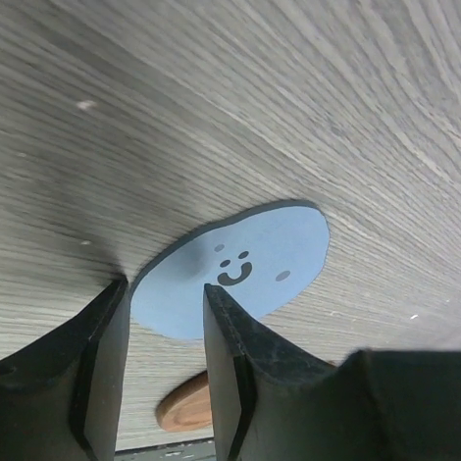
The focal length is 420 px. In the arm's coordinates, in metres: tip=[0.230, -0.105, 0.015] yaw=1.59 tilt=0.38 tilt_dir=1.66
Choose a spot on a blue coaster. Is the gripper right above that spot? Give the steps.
Blue coaster: at (256, 252)
Going straight down, the gripper lands at: (158, 280)
Offset right in the picture ≈ 0.039 m
Offset up in the picture ≈ -0.001 m
Picture right, in the arm's axes = (cos(yaw), sin(yaw)) = (cos(1.59), sin(1.59)) = (-0.019, 1.000)
Picture up, in the arm's axes = (-sin(yaw), cos(yaw)) = (-1.000, -0.019)
Move = offset right × picture right + offset up × picture up = 0.039 × (-0.019, 1.000) + (-0.001) × (-1.000, -0.019) = (0.000, 0.039) m
Target = tip + move = (0.230, -0.105) + (0.000, 0.039) = (0.230, -0.066) m
Distance to move = √(0.000² + 0.039²) = 0.039 m
Lined up (within 0.02 m)? 0.039 ≥ 0.02, so no
